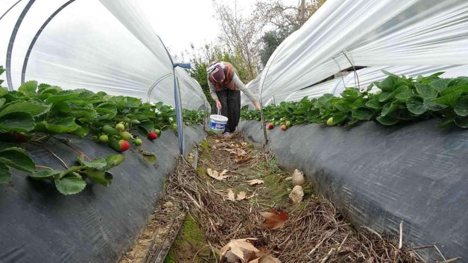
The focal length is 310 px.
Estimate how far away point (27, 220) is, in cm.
74.1
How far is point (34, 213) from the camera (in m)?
0.761
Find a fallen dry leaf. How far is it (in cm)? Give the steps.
Pixel: (274, 219)
Edge pixels: (260, 214), (289, 218)
Size in the image = sqrt((289 - 260)^2 + (218 - 214)^2) = 29 px
True size ≈ 12.0 cm
Depth = focal length * true size / size in the image = 310 * 12.0 / 29 = 128.3 cm
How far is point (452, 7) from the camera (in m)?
1.196
